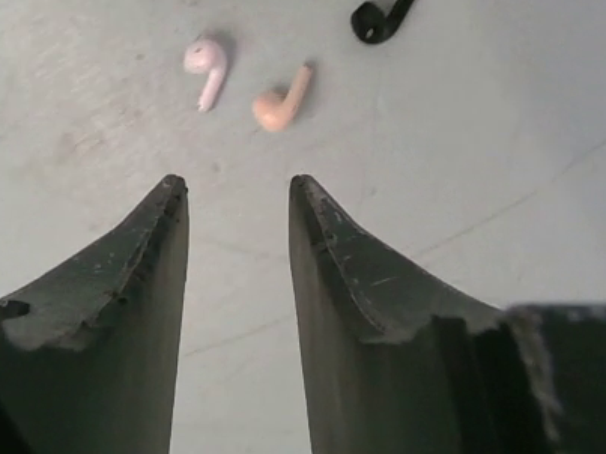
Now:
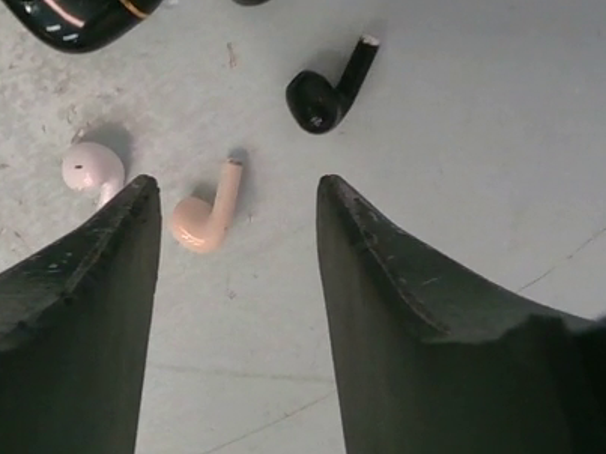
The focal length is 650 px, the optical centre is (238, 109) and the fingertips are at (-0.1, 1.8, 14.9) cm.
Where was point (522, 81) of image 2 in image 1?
[519, 29]
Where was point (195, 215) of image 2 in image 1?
[271, 102]
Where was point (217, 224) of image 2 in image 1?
[286, 111]
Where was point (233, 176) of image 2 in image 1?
[304, 77]
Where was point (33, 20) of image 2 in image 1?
out of view
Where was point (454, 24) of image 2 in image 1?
out of view
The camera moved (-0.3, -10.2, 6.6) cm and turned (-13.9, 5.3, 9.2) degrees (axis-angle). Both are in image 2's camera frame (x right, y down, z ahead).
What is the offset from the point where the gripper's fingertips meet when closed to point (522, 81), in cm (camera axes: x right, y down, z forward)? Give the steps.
In image 1: (519, 29)
Lens distortion: small
Without the rotation = (519, 29) rotated by (13.9, -5.3, -9.2) degrees = (437, -175)
Disparity in y = -175 - 81 = -256 px
Pixels from centre = -175 - 109 = -284 px
Depth = (focal length * move down - pixels from centre * move ahead) / disparity = (650 * (-10.2) - (-284) * 6.6) / (-256) = (-6630 - (-1874.4)) / (-256) = -4755.6 / (-256) = 18.6 cm
Right of the camera = (x - centre x) * depth / focal length = (522 - 238) * 18.6 / 650 = 8.1 cm
Down from the camera = (y - centre y) * depth / focal length = (81 - 109) * 18.6 / 650 = -0.8 cm
Offset = (right, down, depth) - fingertips = (8.1, -0.8, 18.6) - (-0.1, 1.8, 14.9) = (8.2, -2.6, 3.7) cm
Would closing now pinch that exact spot? no
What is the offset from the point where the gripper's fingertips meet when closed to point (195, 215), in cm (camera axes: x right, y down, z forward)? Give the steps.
In image 1: (271, 102)
Lens distortion: small
Without the rotation = (271, 102) rotated by (13.9, -5.3, -9.2) degrees = (196, -59)
Disparity in y = -59 - 215 = -274 px
Pixels from centre = -59 - 109 = -168 px
Depth = (focal length * move down - pixels from centre * move ahead) / disparity = (650 * (-10.2) - (-168) * 6.6) / (-274) = (-6630 - (-1108.8)) / (-274) = -5521.2 / (-274) = 20.2 cm
Right of the camera = (x - centre x) * depth / focal length = (195 - 238) * 20.2 / 650 = -1.3 cm
Down from the camera = (y - centre y) * depth / focal length = (215 - 109) * 20.2 / 650 = 3.3 cm
Offset = (right, down, depth) - fingertips = (-1.3, 3.3, 20.2) - (-0.1, 1.8, 14.9) = (-1.2, 1.5, 5.3) cm
Would closing now pinch that exact spot? no
